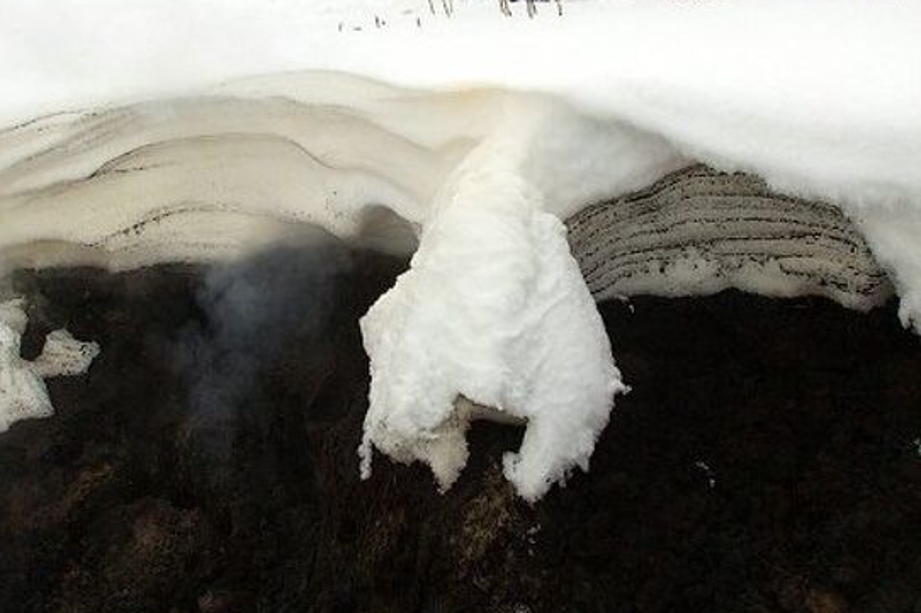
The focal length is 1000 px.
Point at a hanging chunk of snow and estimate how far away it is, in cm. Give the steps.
Pixel: (488, 333)
Endpoints: (491, 140), (522, 496)
Size in pixels = sqrt((522 - 491)^2 + (496 - 140)^2) = 357 px
Actual size ≈ 84.9 cm
Depth = focal length * actual size / size in pixels = 1000 * 84.9 / 357 = 237.8 cm
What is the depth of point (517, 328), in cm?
232.9
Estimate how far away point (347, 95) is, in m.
2.84
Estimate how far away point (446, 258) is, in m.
2.40
